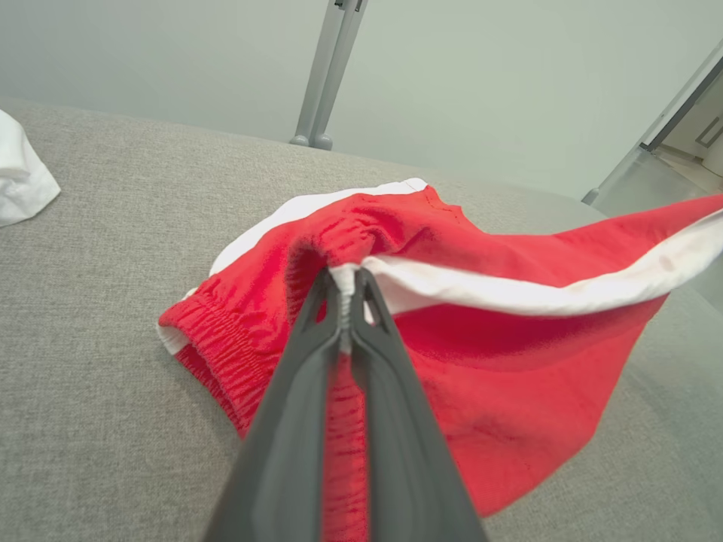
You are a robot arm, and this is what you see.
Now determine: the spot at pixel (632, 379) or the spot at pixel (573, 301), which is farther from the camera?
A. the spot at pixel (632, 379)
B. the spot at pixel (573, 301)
A
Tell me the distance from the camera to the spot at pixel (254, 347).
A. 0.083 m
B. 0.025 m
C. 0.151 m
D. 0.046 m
C
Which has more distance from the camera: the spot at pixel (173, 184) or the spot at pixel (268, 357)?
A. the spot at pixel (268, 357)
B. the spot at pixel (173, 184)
B
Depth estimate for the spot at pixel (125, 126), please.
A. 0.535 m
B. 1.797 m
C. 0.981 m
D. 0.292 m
D
